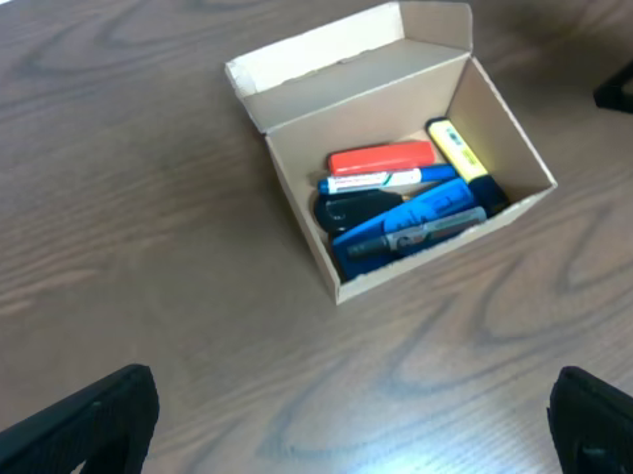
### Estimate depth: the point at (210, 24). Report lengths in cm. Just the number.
49.5

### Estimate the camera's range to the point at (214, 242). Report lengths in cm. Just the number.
42.0

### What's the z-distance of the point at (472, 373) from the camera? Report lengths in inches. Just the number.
14.7

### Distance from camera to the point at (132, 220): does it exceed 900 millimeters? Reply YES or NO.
NO.

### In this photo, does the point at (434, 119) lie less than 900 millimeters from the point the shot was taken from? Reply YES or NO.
YES.

